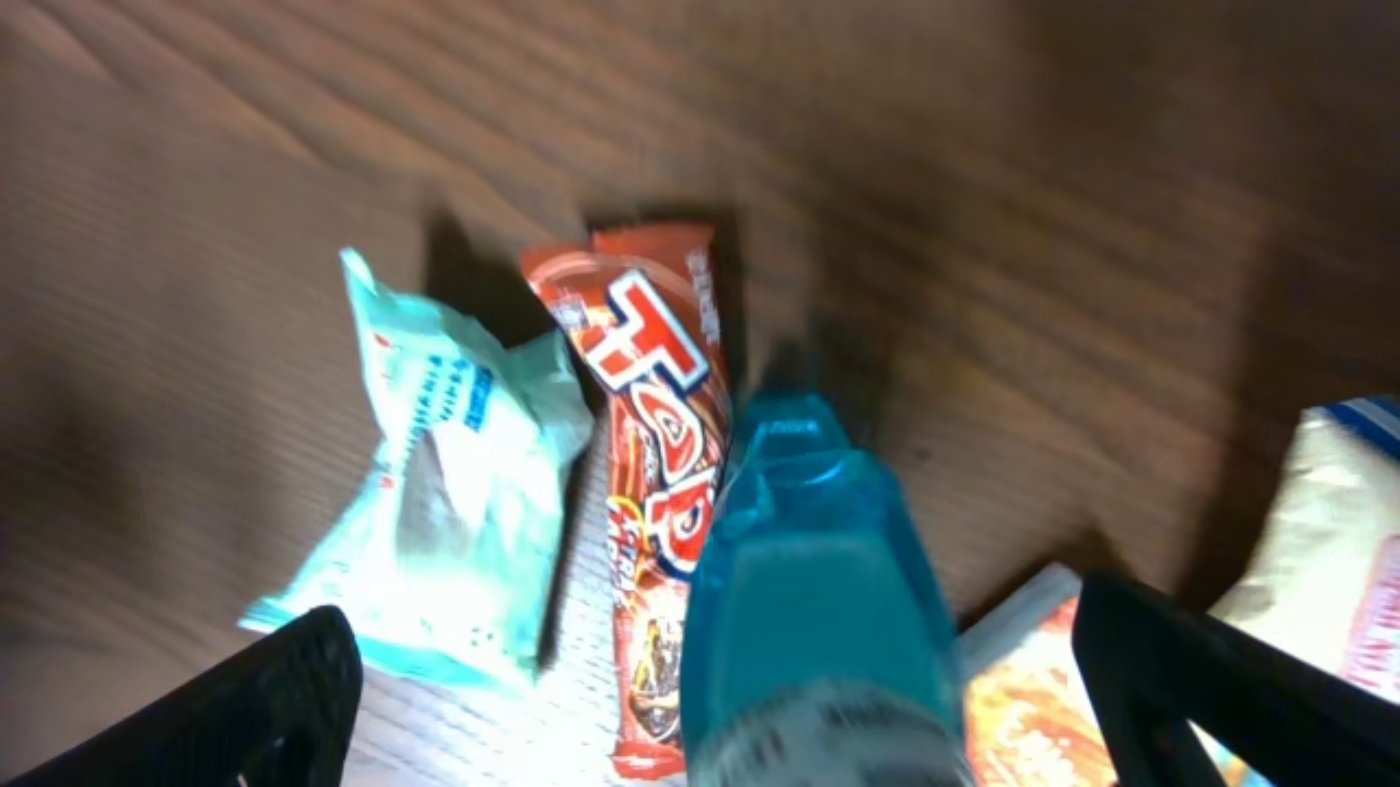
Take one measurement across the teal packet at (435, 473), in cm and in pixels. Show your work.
Real size ≈ 10.3 cm
Endpoints: (381, 670), (478, 323)
Size in pixels = √((478 − 381)² + (670 − 323)²) = 360 px
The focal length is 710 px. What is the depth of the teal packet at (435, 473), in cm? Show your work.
Depth = focal length × real size / size in pixels = 710 × 10.3 / 360 = 20.3 cm
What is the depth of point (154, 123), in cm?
22.9
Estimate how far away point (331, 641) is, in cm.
8.6
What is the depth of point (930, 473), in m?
0.215
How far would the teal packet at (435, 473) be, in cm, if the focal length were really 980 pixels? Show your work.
Depth = focal length × real size / size in pixels = 980 × 10.3 / 360 = 28.0 cm
